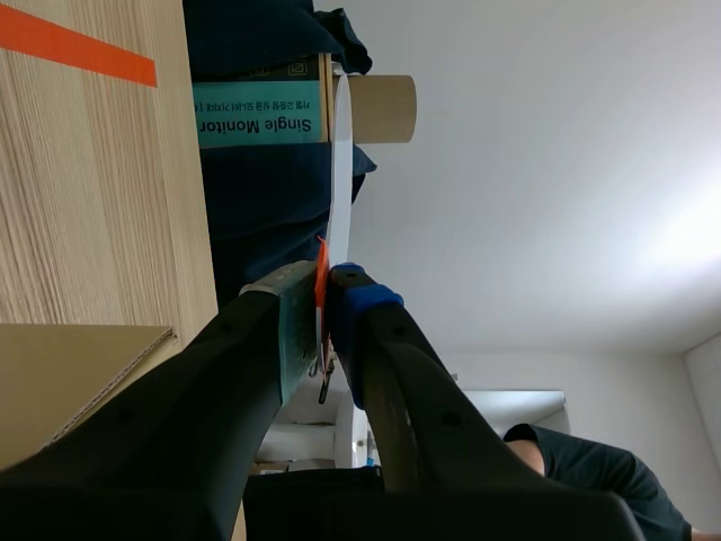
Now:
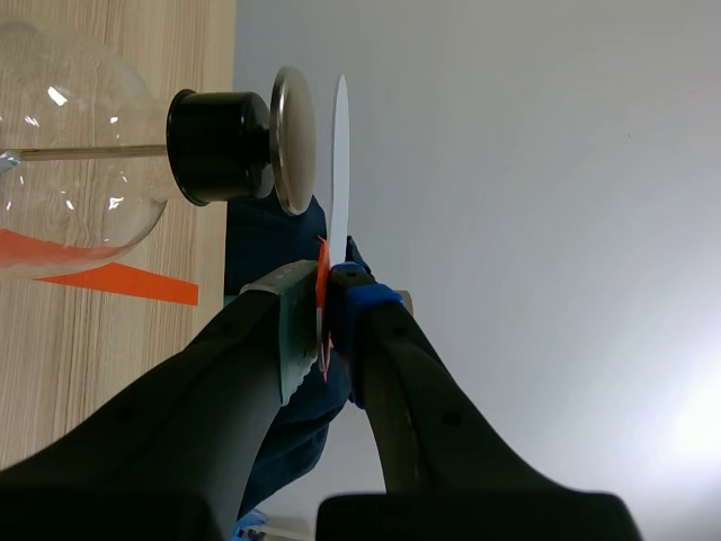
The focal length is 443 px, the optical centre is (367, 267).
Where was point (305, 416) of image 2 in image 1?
[300, 217]
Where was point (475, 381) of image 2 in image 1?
[477, 188]
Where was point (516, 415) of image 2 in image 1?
[515, 222]
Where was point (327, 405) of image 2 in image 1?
[322, 205]
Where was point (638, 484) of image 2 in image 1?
[620, 283]
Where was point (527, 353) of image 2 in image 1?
[534, 158]
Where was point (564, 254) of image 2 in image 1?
[593, 40]
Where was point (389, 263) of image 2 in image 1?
[389, 54]
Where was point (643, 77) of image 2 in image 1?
out of view
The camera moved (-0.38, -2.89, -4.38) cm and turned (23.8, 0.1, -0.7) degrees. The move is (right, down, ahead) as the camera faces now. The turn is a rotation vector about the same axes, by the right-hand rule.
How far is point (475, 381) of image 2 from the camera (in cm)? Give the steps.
Same point in image 1: (477, 188)
Lens distortion: small
With the camera's turn undone = (477, 188) rotated by (-23.8, -0.1, 0.7) degrees = (478, 376)
Shift in y = 376 − 381 = -5 px, too small to triangulate
Estimated depth ≈ 134.0 cm
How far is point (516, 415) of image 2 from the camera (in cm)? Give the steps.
Same point in image 1: (515, 222)
Lens distortion: small
With the camera's turn undone = (515, 222) rotated by (-23.8, -0.1, 0.7) degrees = (520, 413)
Shift in x = 520 − 516 = 4 px, too small to triangulate
Estimated depth ≈ 143.0 cm
